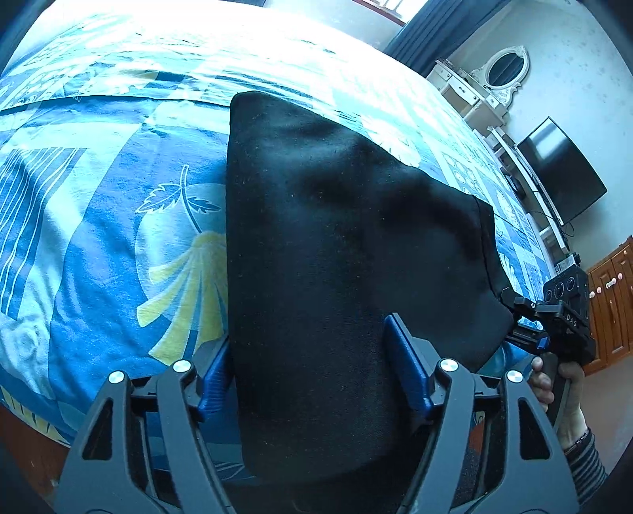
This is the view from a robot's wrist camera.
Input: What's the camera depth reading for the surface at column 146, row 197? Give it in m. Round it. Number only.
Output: 0.14
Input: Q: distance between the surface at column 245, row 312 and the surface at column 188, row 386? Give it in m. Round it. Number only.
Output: 0.04
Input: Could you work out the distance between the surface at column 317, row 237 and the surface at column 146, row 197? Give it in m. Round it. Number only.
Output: 0.13
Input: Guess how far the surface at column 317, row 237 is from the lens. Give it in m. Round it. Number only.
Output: 0.13
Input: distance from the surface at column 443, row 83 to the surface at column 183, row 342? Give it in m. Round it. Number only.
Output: 3.23
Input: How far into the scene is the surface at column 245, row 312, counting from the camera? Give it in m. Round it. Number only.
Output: 0.10
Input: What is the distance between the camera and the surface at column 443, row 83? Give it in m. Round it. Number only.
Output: 2.04
